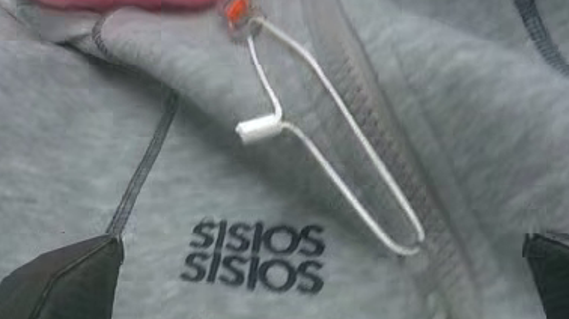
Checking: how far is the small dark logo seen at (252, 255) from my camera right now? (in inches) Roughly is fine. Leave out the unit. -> 6
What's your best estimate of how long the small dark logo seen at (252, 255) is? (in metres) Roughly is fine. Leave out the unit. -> 0.03
